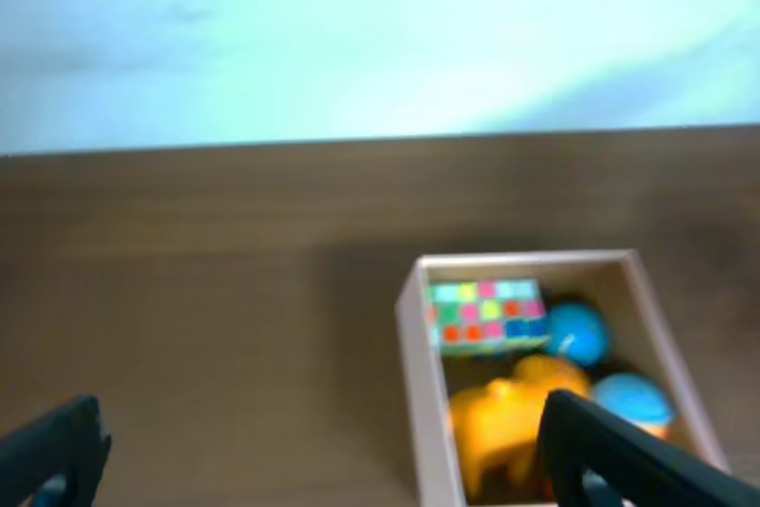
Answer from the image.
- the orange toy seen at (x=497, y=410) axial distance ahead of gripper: 19.6 cm
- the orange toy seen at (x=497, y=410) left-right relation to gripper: right
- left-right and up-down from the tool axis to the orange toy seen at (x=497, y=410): right by 13.3 cm / down by 19.4 cm
